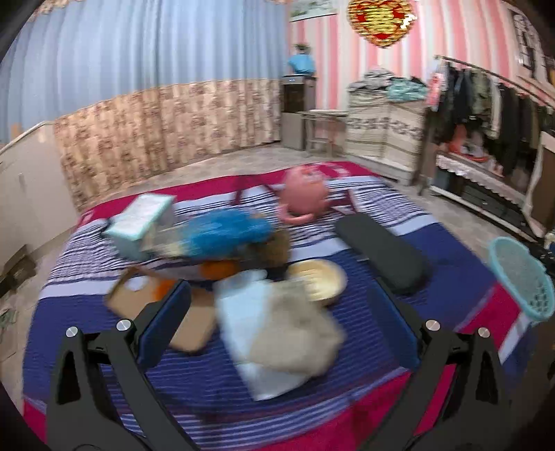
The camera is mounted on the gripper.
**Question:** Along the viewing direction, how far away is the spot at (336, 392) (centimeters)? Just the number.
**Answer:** 13.3

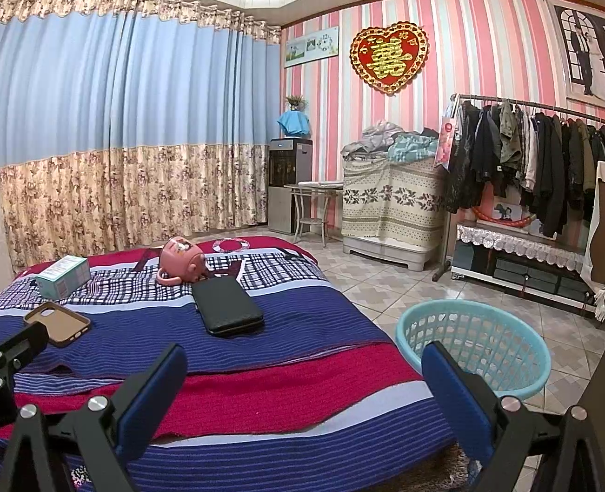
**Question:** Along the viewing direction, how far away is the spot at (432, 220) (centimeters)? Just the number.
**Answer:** 197.8

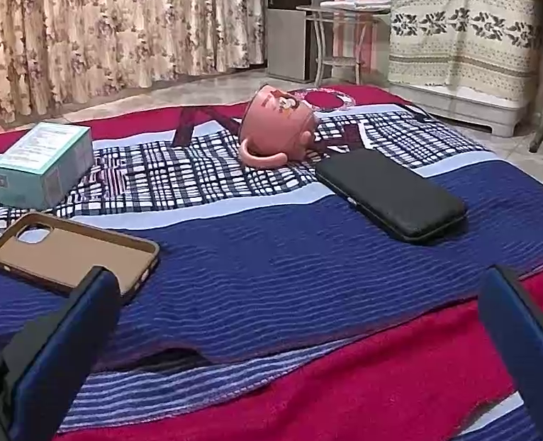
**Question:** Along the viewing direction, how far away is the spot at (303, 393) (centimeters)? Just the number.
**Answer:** 23.1

